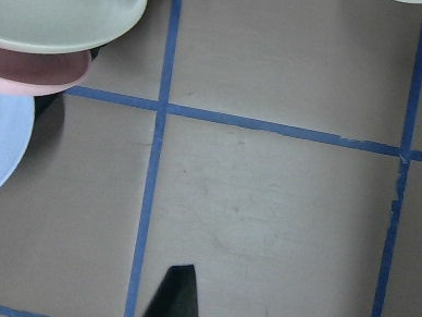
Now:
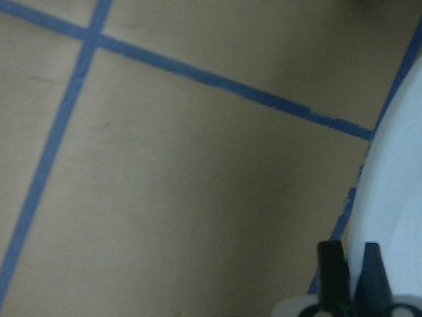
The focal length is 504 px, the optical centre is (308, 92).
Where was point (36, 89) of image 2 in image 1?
[132, 152]
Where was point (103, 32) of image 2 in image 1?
[169, 101]
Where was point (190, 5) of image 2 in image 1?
[229, 70]
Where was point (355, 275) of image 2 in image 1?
on the gripper
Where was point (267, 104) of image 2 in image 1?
[301, 136]
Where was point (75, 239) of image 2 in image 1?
[175, 263]
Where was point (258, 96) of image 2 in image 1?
[293, 131]
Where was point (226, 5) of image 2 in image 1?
[255, 64]
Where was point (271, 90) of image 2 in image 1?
[303, 125]
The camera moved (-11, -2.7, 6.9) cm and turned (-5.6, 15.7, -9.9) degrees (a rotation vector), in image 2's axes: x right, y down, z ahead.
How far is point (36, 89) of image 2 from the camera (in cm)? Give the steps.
Same point in image 1: (132, 152)
Lens distortion: small
Without the rotation = (132, 152) rotated by (5.6, -15.7, 9.9) degrees = (-47, 59)
Disparity in x = -47 - 36 = -83 px
Pixels from centre = -47 - 308 = -355 px
Depth = (focal length * move right - pixels from centre * move ahead) / disparity = (504 * (-11) - (-355) * 6.9) / (-83) = (-5544 - (-2449.5)) / (-83) = -3094.5 / (-83) = 37.3 cm
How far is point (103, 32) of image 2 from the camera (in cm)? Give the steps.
Same point in image 1: (169, 101)
Lens distortion: small
Without the rotation = (169, 101) rotated by (5.6, -15.7, 9.9) degrees = (8, 9)
Disparity in x = 8 - 103 = -95 px
Pixels from centre = 8 - 308 = -300 px
Depth = (focal length * move right - pixels from centre * move ahead) / disparity = (504 * (-11) - (-300) * 6.9) / (-95) = (-5544 - (-2070)) / (-95) = -3474 / (-95) = 36.6 cm
